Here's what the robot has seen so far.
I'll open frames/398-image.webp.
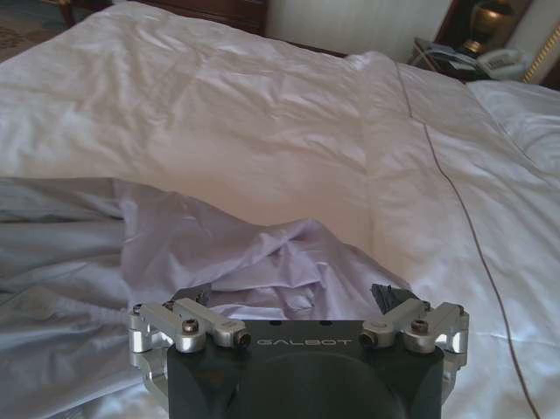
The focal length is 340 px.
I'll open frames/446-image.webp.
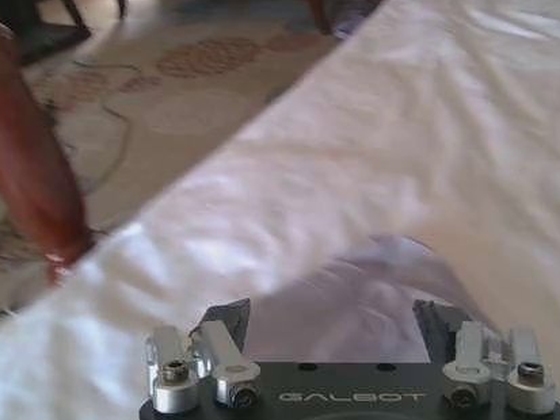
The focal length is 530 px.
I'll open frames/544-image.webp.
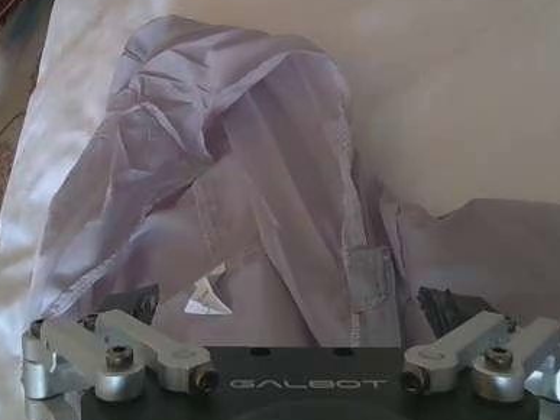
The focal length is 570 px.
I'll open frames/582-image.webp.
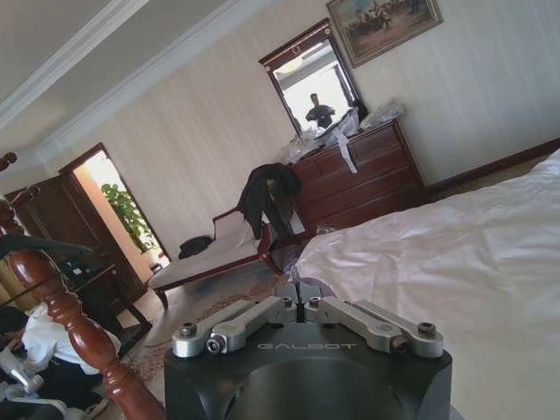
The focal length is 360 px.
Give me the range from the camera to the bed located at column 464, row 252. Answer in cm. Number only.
113.4
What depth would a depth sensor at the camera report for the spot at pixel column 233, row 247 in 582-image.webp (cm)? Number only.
363.6
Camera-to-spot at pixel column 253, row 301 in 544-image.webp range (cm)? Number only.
29.4
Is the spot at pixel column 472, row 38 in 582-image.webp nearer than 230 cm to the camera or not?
No.
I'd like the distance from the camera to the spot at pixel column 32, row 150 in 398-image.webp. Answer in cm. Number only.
70.0
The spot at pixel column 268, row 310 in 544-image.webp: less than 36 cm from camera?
Yes.
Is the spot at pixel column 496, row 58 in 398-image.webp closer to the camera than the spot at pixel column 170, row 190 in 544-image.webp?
No.
